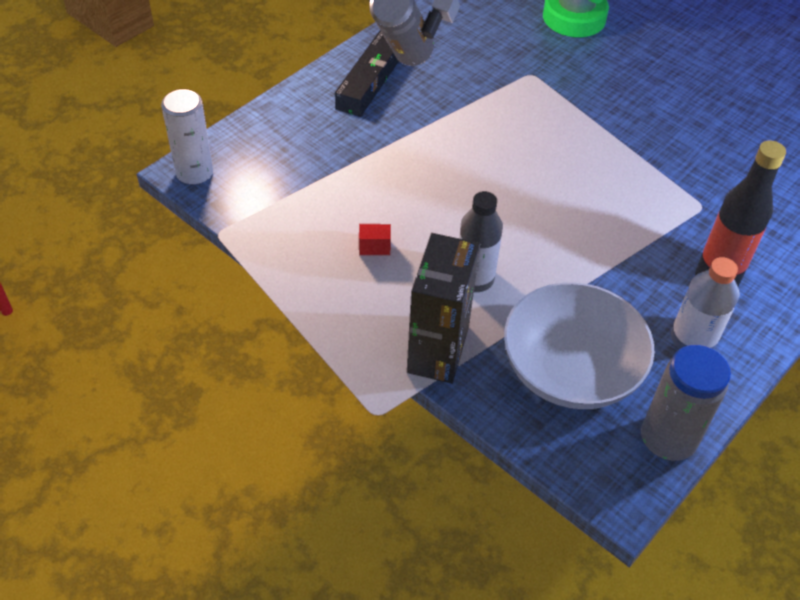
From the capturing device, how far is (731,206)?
1.204 m

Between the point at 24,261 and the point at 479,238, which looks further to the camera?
the point at 24,261

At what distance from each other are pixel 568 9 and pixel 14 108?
1826mm

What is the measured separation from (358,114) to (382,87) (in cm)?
8.0

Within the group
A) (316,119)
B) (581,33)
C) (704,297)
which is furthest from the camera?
(581,33)

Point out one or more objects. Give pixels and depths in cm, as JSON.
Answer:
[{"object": "can", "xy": [402, 29], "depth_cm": 117.1}, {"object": "bottle", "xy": [744, 213], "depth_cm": 119.5}]

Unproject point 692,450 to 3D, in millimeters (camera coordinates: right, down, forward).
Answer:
(336, 173, 1132)

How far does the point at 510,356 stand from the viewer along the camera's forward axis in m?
1.166

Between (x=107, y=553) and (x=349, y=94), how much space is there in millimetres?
1098

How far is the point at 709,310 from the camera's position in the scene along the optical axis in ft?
3.845

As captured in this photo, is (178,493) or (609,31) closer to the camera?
(609,31)

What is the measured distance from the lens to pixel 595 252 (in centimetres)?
134.6

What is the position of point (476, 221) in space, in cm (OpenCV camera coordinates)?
(9.4, -9.6, 120.8)

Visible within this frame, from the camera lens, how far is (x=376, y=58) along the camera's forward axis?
5.045 ft

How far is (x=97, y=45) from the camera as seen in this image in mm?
3008

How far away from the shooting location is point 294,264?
1318mm

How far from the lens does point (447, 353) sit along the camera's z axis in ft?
3.801

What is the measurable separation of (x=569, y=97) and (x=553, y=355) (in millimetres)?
504
